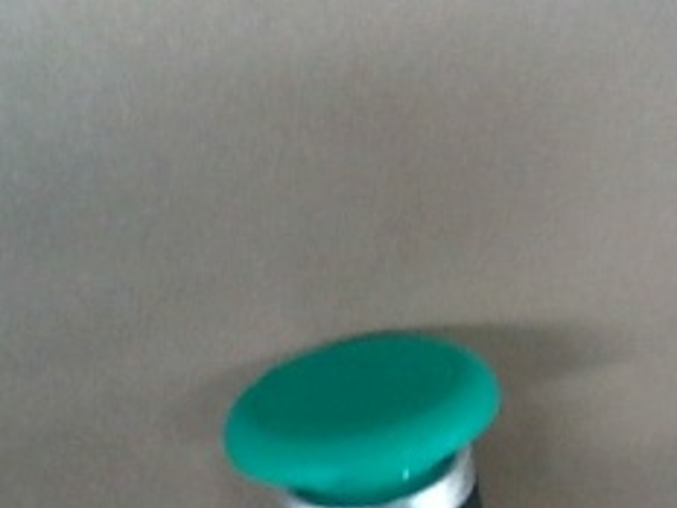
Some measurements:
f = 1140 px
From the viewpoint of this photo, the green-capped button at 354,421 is 0.153 m away.
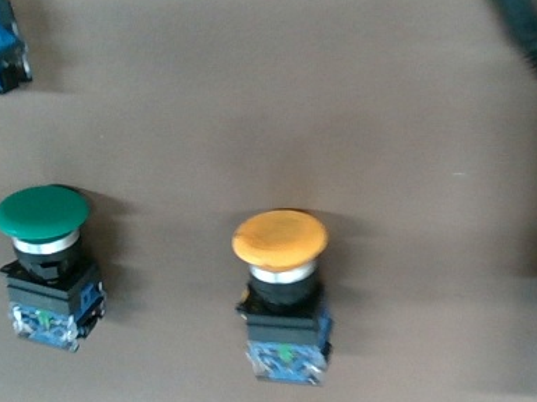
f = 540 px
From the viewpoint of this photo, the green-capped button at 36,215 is 0.241 m away.
